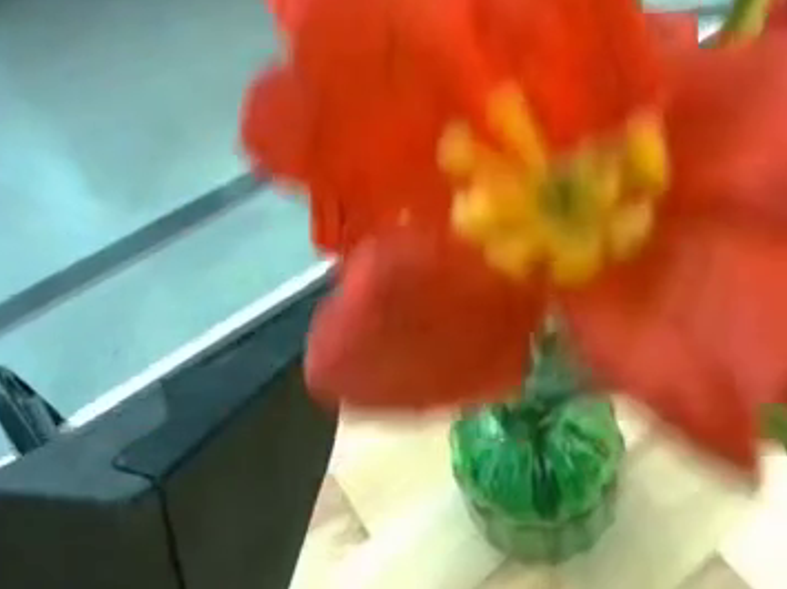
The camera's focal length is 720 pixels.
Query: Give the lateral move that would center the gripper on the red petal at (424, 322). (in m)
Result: left by 0.017 m
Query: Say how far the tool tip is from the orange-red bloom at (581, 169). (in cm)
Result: approx. 4.6 cm
